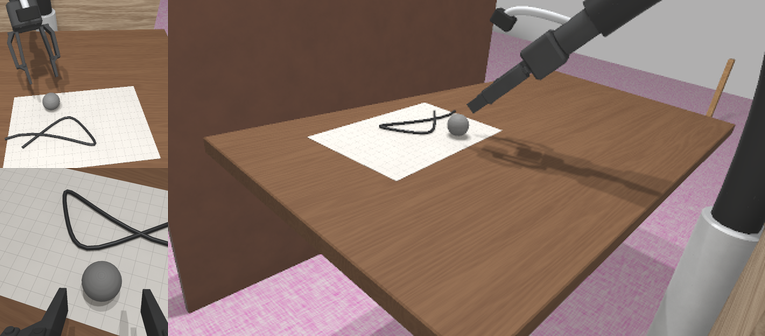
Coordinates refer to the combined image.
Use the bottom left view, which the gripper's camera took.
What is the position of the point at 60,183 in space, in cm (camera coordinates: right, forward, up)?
(-3.5, 28.3, 10.4)

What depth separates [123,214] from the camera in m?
0.25

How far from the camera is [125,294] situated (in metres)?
0.21

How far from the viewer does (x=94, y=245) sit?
0.754ft

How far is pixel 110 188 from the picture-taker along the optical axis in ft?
0.89

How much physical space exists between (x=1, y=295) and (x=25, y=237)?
3.03 inches

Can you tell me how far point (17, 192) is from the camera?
0.930 ft

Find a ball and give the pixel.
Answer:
(101, 281)

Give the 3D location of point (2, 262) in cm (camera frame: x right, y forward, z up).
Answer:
(-10.1, 23.9, -1.3)

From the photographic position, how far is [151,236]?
22.6cm

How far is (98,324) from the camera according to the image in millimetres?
197

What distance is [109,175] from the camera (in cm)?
28.2
